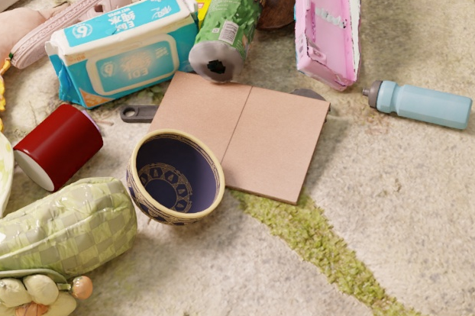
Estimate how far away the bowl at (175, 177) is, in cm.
79.6
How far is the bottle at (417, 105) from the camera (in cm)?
86.0
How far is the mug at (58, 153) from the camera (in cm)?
86.3
